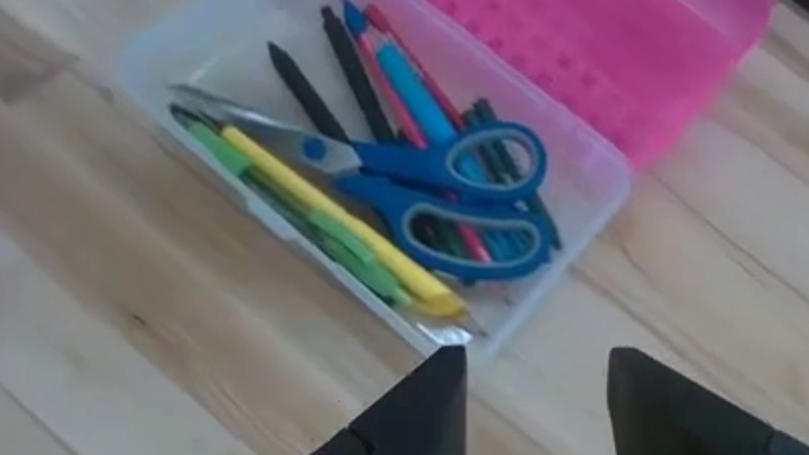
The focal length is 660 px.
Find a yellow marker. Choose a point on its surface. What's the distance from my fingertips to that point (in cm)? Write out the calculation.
Where the fingertips would meet: pixel (540, 371), depth ≈ 10.9 cm
Yellow marker: pixel (437, 302), depth ≈ 29.3 cm
Forward = object depth - fingertip depth = 29.3 - 10.9 = 18.4 cm
Right of the fingertips ≈ -2.7 cm
Down from the fingertips ≈ 0.1 cm
Distance = sqrt(forward^2 + right^2 + down^2) = sqrt(18.4^2 + (-2.7)^2 + 0.1^2) = 18.6 cm
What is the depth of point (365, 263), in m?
0.288
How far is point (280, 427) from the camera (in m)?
0.283
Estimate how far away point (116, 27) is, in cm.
33.6
